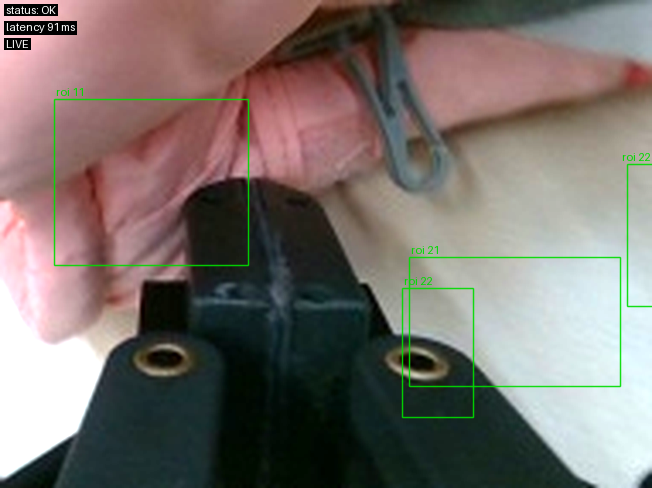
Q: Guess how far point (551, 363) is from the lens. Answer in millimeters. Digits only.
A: 159
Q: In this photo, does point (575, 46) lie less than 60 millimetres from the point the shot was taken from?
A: no
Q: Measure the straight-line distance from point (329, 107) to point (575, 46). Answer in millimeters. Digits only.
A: 53
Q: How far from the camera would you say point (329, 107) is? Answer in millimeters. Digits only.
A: 143
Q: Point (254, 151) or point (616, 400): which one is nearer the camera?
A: point (254, 151)
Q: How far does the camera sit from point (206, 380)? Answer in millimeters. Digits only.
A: 69
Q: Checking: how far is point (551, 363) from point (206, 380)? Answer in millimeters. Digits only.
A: 106
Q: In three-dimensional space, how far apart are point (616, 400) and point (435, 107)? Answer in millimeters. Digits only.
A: 65
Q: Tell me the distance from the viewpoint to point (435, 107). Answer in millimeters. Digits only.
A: 154
